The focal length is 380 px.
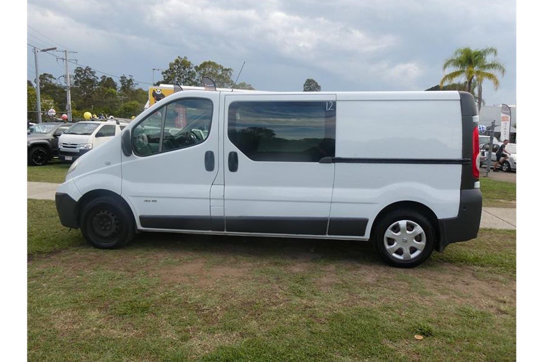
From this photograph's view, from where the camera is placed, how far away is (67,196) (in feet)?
16.1

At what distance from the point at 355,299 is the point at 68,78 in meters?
48.4

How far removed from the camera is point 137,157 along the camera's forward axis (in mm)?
4726

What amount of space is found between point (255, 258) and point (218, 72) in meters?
26.9

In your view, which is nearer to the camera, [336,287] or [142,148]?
[336,287]

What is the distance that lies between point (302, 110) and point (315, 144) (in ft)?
1.41

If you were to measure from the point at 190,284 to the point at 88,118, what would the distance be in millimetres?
22238

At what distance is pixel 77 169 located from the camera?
4.94 meters

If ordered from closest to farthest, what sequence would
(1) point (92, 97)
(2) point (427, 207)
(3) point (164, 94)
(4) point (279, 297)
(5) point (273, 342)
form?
(5) point (273, 342), (4) point (279, 297), (2) point (427, 207), (3) point (164, 94), (1) point (92, 97)

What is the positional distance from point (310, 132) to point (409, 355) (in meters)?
2.52

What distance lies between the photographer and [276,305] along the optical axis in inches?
137

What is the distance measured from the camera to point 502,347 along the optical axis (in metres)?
2.90

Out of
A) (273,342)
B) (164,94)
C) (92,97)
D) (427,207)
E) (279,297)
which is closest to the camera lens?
(273,342)

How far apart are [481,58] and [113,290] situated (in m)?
26.4

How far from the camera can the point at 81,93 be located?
69295 mm

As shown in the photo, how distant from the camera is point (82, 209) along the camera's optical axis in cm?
492

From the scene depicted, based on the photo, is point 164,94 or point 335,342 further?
point 164,94

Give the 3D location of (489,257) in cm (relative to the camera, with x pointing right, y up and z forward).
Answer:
(283, -99, 487)

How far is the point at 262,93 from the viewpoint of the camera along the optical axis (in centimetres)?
449

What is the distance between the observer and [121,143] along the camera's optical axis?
4.74 metres

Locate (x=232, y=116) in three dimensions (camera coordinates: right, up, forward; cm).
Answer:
(-47, 77, 452)

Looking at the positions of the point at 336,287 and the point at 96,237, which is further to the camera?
the point at 96,237

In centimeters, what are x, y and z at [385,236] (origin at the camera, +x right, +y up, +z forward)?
(134, -65, 439)
